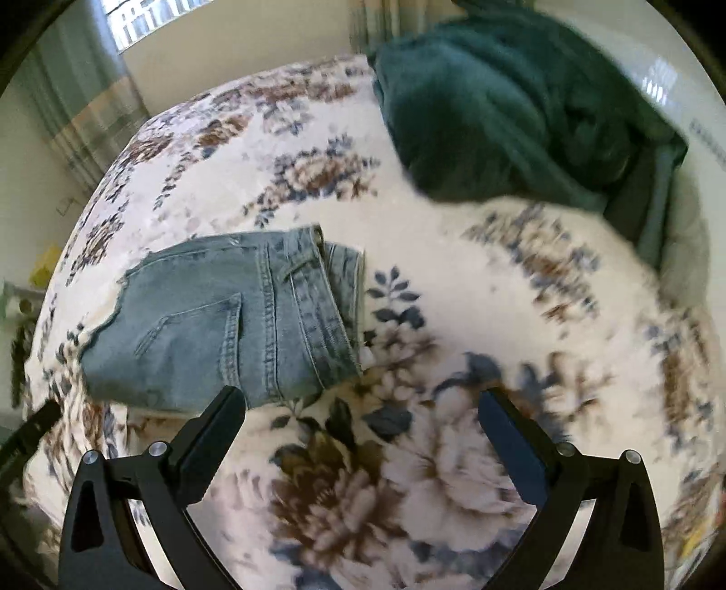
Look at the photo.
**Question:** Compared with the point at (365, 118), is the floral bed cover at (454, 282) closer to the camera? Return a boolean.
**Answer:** True

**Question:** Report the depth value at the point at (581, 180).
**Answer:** 36.7 cm

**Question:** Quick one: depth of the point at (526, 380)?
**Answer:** 27.7 cm

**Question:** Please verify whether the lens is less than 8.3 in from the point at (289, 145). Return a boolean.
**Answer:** False

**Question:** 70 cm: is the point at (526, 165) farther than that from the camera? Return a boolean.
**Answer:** False

